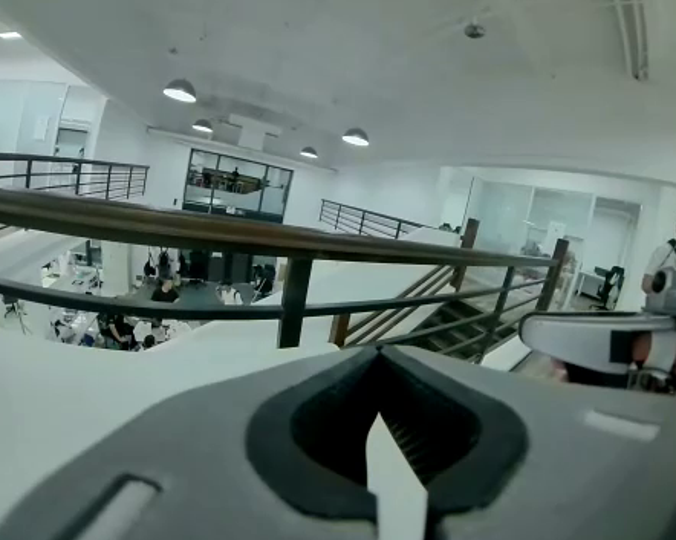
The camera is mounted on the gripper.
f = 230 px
Q: Okay, the surface at (465, 100) versus the surface at (265, 101): which one's closer to the camera?
A: The surface at (465, 100)
Q: checking depth order, the surface at (467, 199) or the surface at (184, 149) nearer the camera?
A: The surface at (467, 199)
Q: What's the depth of the surface at (465, 98) in this frame?
A: Approximately 298 centimetres
Q: does the surface at (456, 239) sit further than 200 centimetres away from the lens
(yes/no)
A: Yes
Q: Please tell me the depth of the surface at (303, 63) as seen from the camera.
A: Approximately 317 centimetres
